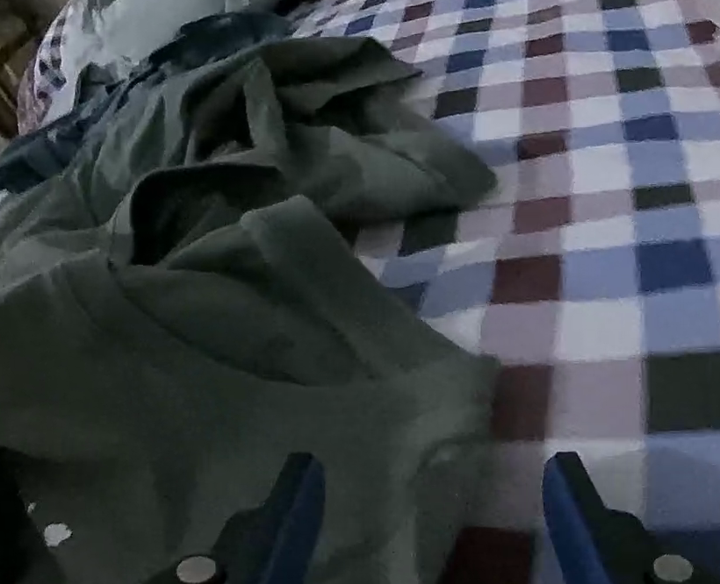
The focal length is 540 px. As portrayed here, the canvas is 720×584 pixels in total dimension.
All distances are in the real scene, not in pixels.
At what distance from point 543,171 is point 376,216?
7.7cm

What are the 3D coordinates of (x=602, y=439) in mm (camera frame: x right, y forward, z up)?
(61, 123, -37)

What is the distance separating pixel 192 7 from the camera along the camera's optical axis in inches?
18.92

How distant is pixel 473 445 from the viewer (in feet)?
0.449

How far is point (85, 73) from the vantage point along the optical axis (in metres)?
0.586

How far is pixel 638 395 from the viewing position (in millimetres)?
125

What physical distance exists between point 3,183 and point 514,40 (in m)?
0.464

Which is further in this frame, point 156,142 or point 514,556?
point 156,142

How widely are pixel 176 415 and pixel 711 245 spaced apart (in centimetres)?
18.2

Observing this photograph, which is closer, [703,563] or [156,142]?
[703,563]

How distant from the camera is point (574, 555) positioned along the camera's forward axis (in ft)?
0.269

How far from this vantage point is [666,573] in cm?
6.4

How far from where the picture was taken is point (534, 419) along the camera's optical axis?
137mm

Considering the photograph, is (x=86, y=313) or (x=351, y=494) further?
(x=86, y=313)

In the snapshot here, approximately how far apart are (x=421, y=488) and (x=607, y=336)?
6.8 centimetres

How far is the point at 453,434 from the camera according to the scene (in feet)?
0.456

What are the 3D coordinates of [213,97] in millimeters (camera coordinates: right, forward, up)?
(-80, 268, 103)
